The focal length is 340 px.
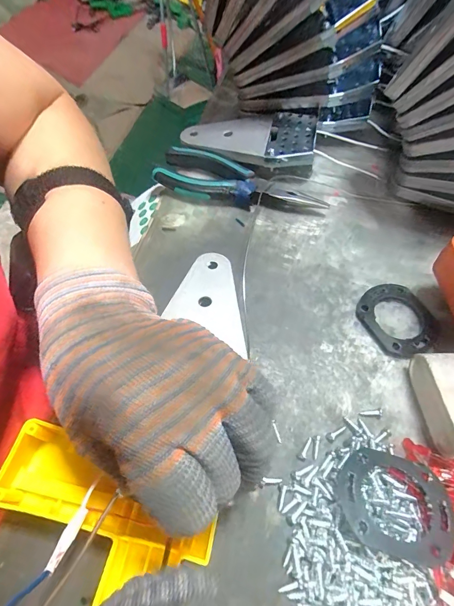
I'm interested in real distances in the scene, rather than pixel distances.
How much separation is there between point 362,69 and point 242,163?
0.441 ft

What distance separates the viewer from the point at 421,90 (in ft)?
0.85

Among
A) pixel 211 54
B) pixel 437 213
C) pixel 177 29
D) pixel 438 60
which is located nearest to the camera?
pixel 438 60

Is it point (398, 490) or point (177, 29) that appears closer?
point (398, 490)

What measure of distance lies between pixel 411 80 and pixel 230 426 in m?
0.29

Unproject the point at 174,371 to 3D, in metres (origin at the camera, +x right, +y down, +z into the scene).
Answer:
(-0.021, 0.028, 0.137)

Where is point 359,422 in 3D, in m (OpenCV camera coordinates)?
(0.085, 0.077, 0.219)

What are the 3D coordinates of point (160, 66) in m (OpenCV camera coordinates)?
(-0.343, -1.214, 1.747)

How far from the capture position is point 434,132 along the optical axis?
275 millimetres

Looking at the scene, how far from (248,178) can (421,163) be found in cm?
14.9

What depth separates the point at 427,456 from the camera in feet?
0.68

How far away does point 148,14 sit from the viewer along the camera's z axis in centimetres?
193.2

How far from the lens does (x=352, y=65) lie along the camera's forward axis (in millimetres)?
302

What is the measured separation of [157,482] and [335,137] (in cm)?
35.3

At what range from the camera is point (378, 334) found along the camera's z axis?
253mm

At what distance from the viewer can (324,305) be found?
26.7 cm

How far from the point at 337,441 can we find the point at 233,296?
117mm

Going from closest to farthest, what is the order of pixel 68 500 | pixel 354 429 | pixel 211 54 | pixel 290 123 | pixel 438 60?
pixel 68 500, pixel 354 429, pixel 438 60, pixel 290 123, pixel 211 54

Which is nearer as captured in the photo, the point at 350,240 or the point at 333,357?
the point at 333,357

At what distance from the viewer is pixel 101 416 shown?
0.425 ft

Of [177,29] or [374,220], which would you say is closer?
[374,220]

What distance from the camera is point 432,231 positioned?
307 mm

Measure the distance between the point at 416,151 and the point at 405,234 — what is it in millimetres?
70
